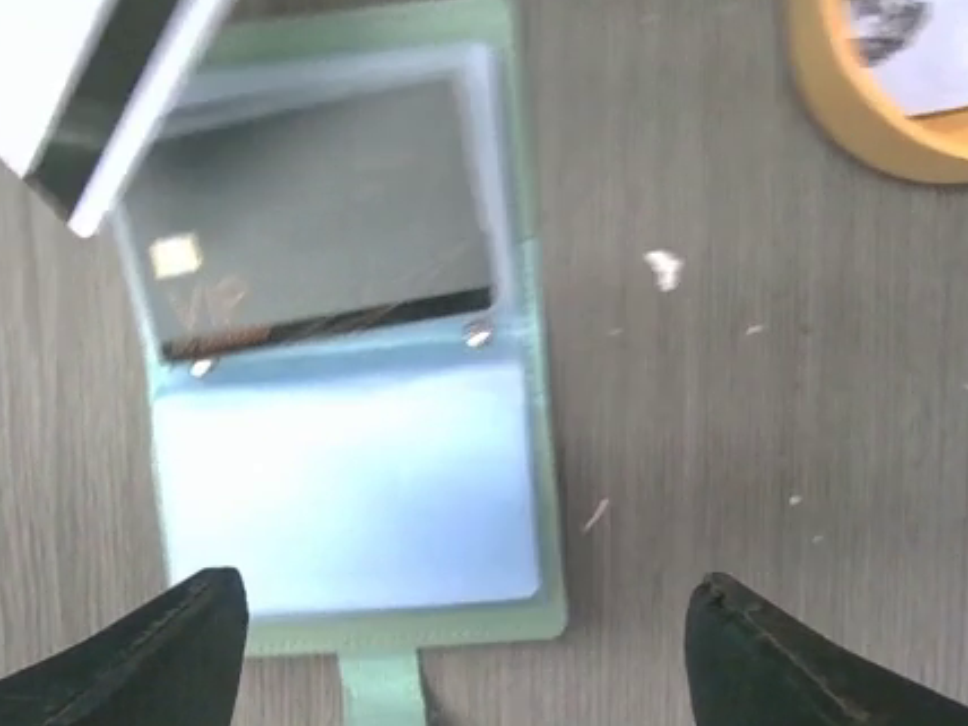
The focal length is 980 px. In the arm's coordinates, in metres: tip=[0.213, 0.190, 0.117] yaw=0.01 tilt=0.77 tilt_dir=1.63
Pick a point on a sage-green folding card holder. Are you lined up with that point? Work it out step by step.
Sage-green folding card holder: at (324, 215)
Where the gripper would land, going straight down: (483, 508)
Error right in the picture: about -0.038 m
Error up in the picture: about 0.071 m
Picture right, in the arm's axes = (cos(yaw), sin(yaw)) = (cos(0.01), sin(0.01)) = (1.000, 0.010)
Picture up, in the arm's axes = (-sin(yaw), cos(yaw)) = (-0.010, 1.000)
Move = error right * picture right + error up * picture up = -0.038 * (1.000, 0.010) + 0.071 * (-0.010, 1.000) = (-0.039, 0.071) m
Target = tip + move = (0.213, 0.190) + (-0.039, 0.071) = (0.174, 0.261) m
Length of the move = sqrt((-0.039)^2 + 0.071^2) = 0.081 m
Lined up (within 0.02 m)? 0.081 >= 0.02, so no
